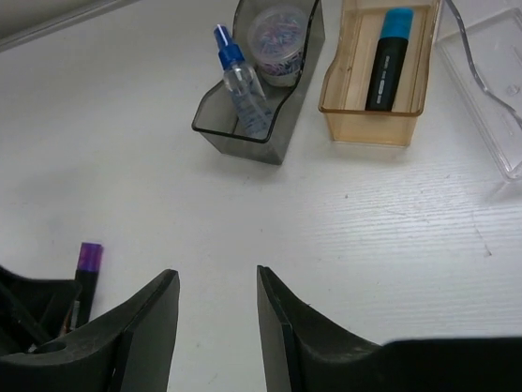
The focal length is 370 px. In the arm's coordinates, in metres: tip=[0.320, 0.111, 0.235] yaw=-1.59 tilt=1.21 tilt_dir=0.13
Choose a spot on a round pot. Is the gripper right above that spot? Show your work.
Round pot: pixel (276, 33)
Going straight down, the gripper lands at: (309, 313)
Gap right in the image ≈ 0.001 m
Gap up in the image ≈ 0.252 m
Image right, in the arm's axes = (cos(yaw), sin(yaw)) = (cos(-1.59), sin(-1.59)) = (-0.019, -1.000)
Image up, in the arm's axes = (-sin(yaw), cos(yaw)) = (1.000, -0.019)
Move = gap right × image right + gap up × image up = 0.001 × (-0.019, -1.000) + 0.252 × (1.000, -0.019) = (0.252, -0.006) m
New position = tip + move = (0.320, 0.111) + (0.252, -0.006) = (0.572, 0.105) m
Distance to move = √(0.252² + (-0.006)²) = 0.252 m
Lined up (within 0.02 m)? 0.252 ≥ 0.02, so no
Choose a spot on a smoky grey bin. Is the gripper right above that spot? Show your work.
Smoky grey bin: pixel (210, 118)
Going straight down, the gripper lands at: (309, 313)
Gap right in the image ≈ -0.072 m
Gap up in the image ≈ 0.184 m
Image right, in the arm's axes = (cos(yaw), sin(yaw)) = (cos(-1.59), sin(-1.59)) = (-0.019, -1.000)
Image up, in the arm's axes = (-sin(yaw), cos(yaw)) = (1.000, -0.019)
Move = gap right × image right + gap up × image up = -0.072 × (-0.019, -1.000) + 0.184 × (1.000, -0.019) = (0.185, 0.069) m
New position = tip + move = (0.320, 0.111) + (0.185, 0.069) = (0.505, 0.180) m
Distance to move = √(0.185² + 0.069²) = 0.197 m
Lined up (within 0.02 m)? 0.197 ≥ 0.02, so no
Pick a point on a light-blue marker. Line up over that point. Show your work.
Light-blue marker: pixel (389, 61)
Going straight down, the gripper lands at: (309, 313)
Gap right in the image ≈ 0.097 m
Gap up in the image ≈ 0.223 m
Image right, in the arm's axes = (cos(yaw), sin(yaw)) = (cos(-1.59), sin(-1.59)) = (-0.019, -1.000)
Image up, in the arm's axes = (-sin(yaw), cos(yaw)) = (1.000, -0.019)
Move = gap right × image right + gap up × image up = 0.097 × (-0.019, -1.000) + 0.223 × (1.000, -0.019) = (0.221, -0.101) m
New position = tip + move = (0.320, 0.111) + (0.221, -0.101) = (0.541, 0.010) m
Distance to move = √(0.221² + (-0.101)²) = 0.243 m
Lined up already (within 0.02 m)? 0.243 ≥ 0.02, so no
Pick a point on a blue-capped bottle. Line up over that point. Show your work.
Blue-capped bottle: pixel (242, 83)
Going straight down, the gripper lands at: (309, 313)
Gap right in the image ≈ -0.037 m
Gap up in the image ≈ 0.210 m
Image right, in the arm's axes = (cos(yaw), sin(yaw)) = (cos(-1.59), sin(-1.59)) = (-0.019, -1.000)
Image up, in the arm's axes = (-sin(yaw), cos(yaw)) = (1.000, -0.019)
Move = gap right × image right + gap up × image up = -0.037 × (-0.019, -1.000) + 0.210 × (1.000, -0.019) = (0.211, 0.033) m
New position = tip + move = (0.320, 0.111) + (0.211, 0.033) = (0.531, 0.144) m
Distance to move = √(0.211² + 0.033²) = 0.214 m
Lined up already (within 0.02 m)? 0.214 ≥ 0.02, so no
